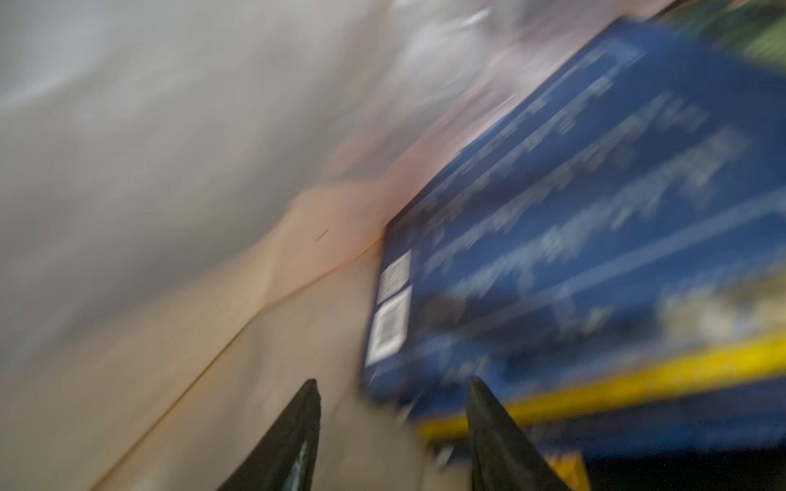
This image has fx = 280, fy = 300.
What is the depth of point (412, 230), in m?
0.199
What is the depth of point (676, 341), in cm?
8.0
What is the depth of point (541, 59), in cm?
14.1
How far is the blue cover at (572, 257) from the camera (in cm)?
12.0
